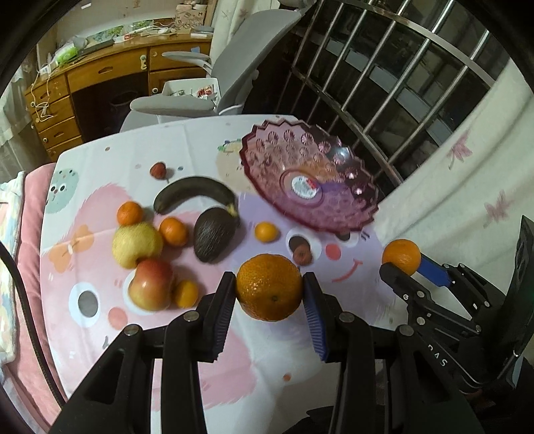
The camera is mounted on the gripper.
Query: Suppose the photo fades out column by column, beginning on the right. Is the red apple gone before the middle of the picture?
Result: No.
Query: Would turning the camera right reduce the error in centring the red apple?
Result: No.
